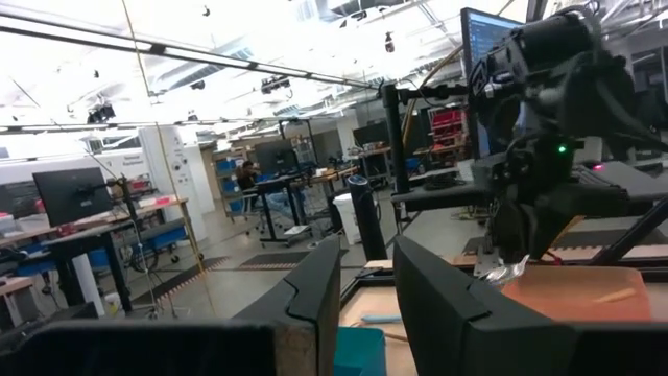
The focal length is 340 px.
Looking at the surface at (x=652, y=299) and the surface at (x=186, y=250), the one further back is the surface at (x=186, y=250).
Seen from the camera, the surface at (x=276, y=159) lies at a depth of 4.62 metres.
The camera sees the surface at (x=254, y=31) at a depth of 4.23 metres.
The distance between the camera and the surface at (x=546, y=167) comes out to 0.38 metres.
